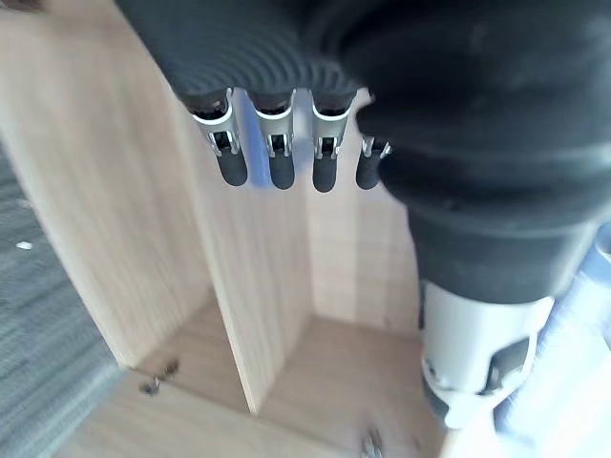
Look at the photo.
Question: Work out whether the surface at (497,258) or the surface at (508,170) is the more distant one.
Answer: The surface at (497,258)

Question: Work out whether the surface at (5,342) or the surface at (281,136) is the more distant one.
Answer: The surface at (5,342)

Question: Work out whether the surface at (527,246) or the surface at (203,92) is the more distant one.
Answer: The surface at (527,246)

Question: So how far away from us is the surface at (387,132) in this picture? Write numbers in words.
Answer: Nine centimetres

Question: How far off is the surface at (281,136) from the surface at (203,92)? Write numbers in words.
Answer: Nine centimetres

Question: Determine the distance from the surface at (527,246) to the surface at (5,342). Write numbers in words.
Answer: Eighty-seven centimetres

